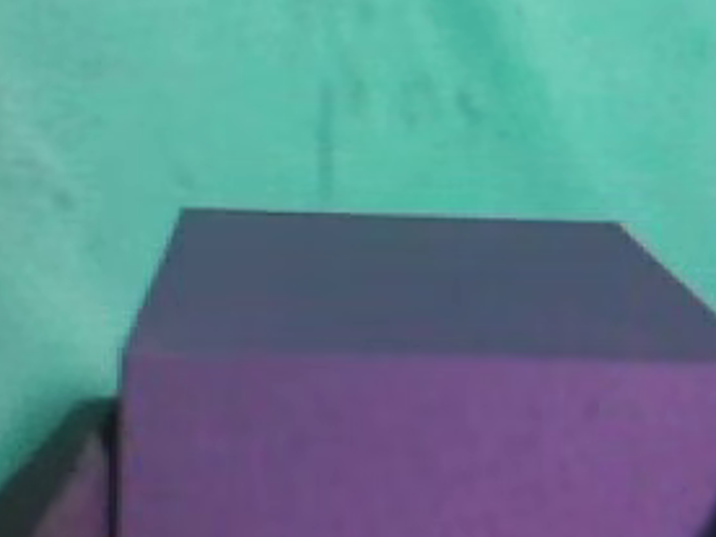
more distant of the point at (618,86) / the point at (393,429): the point at (618,86)
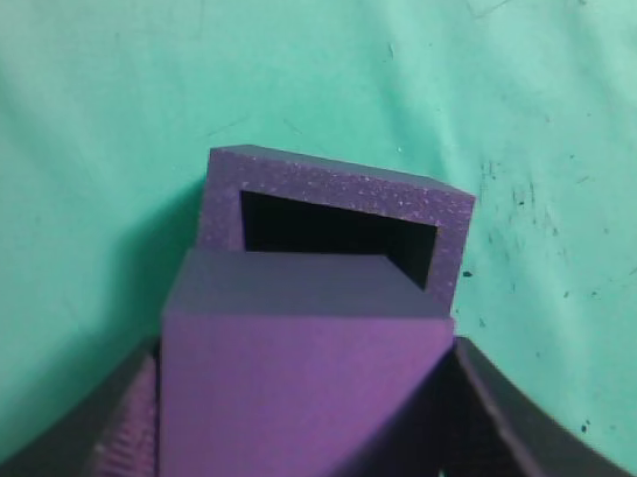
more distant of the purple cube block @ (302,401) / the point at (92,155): the point at (92,155)
